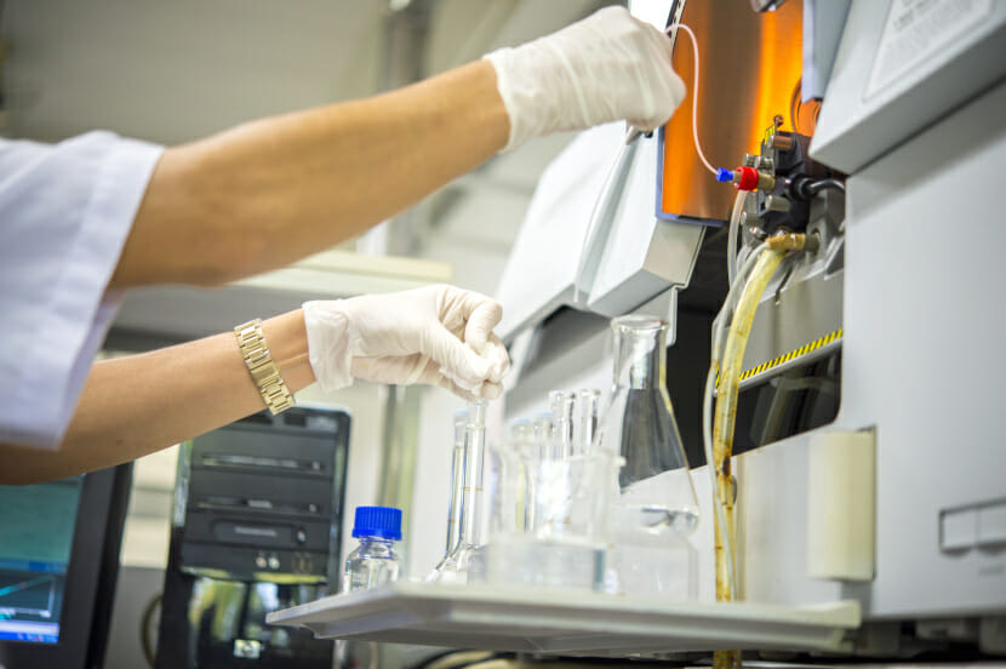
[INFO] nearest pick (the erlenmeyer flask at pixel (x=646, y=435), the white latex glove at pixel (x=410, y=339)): The erlenmeyer flask
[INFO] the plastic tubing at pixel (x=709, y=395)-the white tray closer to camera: The white tray
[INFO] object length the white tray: 392mm
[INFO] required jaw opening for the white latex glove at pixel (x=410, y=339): 85mm
